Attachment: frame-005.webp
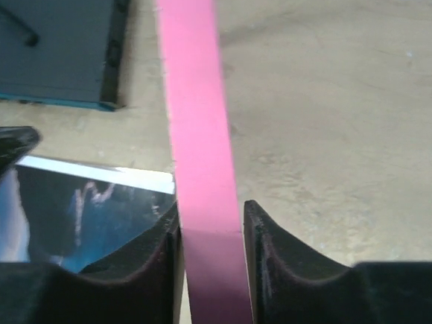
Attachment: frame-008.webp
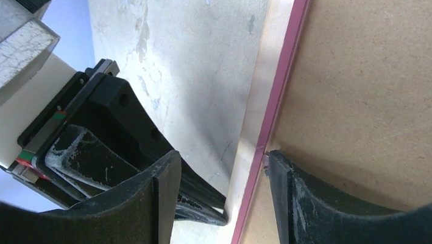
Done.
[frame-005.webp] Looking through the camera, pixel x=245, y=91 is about 43.6 cm away.
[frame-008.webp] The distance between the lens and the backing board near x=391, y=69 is 9.5 cm.
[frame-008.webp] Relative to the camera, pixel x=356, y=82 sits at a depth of 10.7 cm.
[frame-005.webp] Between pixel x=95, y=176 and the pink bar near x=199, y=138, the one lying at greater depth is pixel x=95, y=176.
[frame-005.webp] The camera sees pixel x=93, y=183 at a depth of 47.7 cm.
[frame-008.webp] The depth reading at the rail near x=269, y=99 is 13.7 cm.
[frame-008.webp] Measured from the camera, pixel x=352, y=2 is 10.1 cm away.
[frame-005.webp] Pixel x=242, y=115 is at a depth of 43.5 cm.
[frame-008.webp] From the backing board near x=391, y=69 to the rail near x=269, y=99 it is 5.7 cm.
